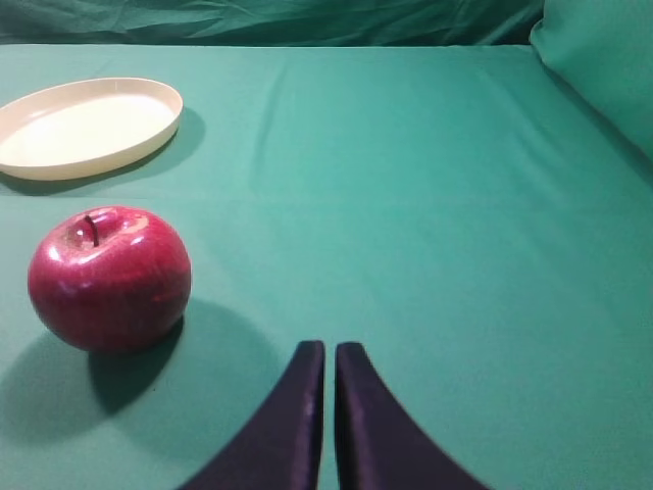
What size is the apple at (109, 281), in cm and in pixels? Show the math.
Physical span ≈ 7.8 cm
Endpoints: (109, 206), (109, 352)
Span in the image = 352 − 206 = 146 px
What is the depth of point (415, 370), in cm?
27.5
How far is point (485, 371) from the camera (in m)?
0.27
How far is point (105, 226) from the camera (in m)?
0.27
